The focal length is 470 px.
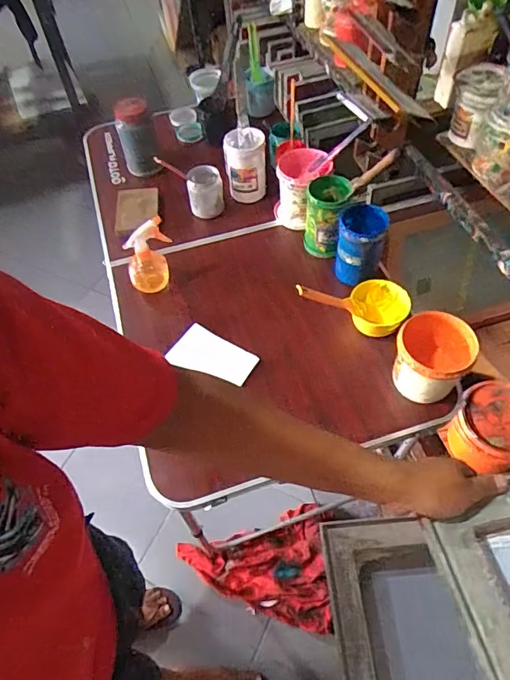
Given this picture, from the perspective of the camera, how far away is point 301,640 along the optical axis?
1.202 m

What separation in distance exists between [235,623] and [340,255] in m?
0.998

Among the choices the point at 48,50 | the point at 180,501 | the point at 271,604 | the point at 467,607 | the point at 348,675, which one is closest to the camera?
the point at 467,607

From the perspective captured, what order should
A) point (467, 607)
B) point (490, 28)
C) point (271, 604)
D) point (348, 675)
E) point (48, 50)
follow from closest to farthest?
point (467, 607) < point (348, 675) < point (490, 28) < point (271, 604) < point (48, 50)

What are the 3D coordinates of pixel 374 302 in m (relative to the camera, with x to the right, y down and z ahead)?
(0.246, -0.077, 0.963)

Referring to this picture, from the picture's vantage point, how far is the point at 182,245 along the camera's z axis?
1106mm

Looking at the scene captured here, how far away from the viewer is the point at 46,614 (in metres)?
0.372

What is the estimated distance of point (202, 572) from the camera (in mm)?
1308

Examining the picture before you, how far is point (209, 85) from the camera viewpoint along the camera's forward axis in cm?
125.8

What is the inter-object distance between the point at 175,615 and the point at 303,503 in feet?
1.510

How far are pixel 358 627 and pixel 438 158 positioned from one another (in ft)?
3.626

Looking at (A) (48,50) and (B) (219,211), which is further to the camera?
(A) (48,50)

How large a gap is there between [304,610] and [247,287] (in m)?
0.879

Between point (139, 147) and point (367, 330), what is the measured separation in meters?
0.738

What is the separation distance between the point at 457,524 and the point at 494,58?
113.1 cm

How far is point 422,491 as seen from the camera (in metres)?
0.444

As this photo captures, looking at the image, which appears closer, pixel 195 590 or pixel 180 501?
pixel 180 501

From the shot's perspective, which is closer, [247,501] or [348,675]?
[348,675]

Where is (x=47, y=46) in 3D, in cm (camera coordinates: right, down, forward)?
(-79.8, -112.8, 179.8)

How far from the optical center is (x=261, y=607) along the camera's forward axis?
1.264 metres

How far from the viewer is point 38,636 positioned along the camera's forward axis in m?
0.362

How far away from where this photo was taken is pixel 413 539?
66.3 cm

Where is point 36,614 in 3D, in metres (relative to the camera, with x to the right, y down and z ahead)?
(-0.171, 0.215, 0.366)
